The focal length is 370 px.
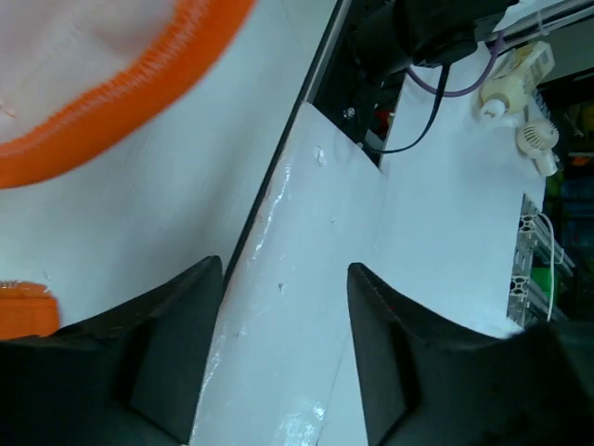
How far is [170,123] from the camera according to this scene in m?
0.268

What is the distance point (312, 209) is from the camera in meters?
0.346

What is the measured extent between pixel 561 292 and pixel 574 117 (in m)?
4.093

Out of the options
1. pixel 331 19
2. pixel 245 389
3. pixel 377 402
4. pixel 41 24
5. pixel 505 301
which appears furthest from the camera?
pixel 505 301

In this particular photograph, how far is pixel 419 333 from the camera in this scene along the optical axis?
0.075 metres

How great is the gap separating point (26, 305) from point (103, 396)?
18.7 cm

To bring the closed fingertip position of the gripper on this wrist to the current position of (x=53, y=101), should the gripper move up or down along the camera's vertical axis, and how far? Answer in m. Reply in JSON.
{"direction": "up", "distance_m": 0.094}

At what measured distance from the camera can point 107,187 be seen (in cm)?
23.9

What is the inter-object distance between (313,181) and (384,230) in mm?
118

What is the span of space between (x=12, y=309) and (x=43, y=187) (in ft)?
0.236

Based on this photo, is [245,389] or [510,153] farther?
[510,153]

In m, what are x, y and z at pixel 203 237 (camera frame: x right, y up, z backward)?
(-0.071, -0.008, -0.280)

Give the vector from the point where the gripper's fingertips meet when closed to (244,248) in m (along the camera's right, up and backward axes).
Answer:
(-0.037, -0.001, -0.149)

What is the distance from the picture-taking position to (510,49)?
24.53 inches

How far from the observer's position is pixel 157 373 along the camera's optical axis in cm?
8.5

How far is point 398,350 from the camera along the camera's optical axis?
0.073 m

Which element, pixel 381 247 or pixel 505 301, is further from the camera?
pixel 505 301

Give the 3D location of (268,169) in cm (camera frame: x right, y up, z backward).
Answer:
(-2.5, 5.0, -32.1)

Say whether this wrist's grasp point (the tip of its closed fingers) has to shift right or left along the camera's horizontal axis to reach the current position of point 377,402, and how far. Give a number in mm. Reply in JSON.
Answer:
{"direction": "right", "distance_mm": 27}

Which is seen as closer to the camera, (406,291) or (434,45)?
(434,45)

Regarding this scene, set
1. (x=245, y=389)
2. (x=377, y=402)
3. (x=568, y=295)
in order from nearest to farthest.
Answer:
(x=377, y=402)
(x=245, y=389)
(x=568, y=295)

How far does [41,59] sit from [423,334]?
265 millimetres

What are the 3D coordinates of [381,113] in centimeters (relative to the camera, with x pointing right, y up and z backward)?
(10.3, 13.7, -44.2)

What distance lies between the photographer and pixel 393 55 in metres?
0.356

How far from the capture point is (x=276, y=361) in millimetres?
311

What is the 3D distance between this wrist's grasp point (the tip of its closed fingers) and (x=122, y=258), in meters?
0.144

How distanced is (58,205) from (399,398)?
228 mm
